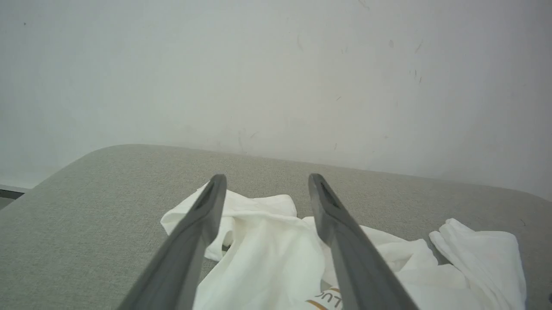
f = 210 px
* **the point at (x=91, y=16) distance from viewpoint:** 45.6 cm.
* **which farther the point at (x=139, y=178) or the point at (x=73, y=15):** The point at (x=73, y=15).
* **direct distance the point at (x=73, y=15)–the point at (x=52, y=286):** 57.2 cm.
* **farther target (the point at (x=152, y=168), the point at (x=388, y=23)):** The point at (x=388, y=23).
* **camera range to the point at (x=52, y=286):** 17.8 cm.
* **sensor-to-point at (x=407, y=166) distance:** 61.4 cm.
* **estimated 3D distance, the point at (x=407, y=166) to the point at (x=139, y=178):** 66.1 cm.
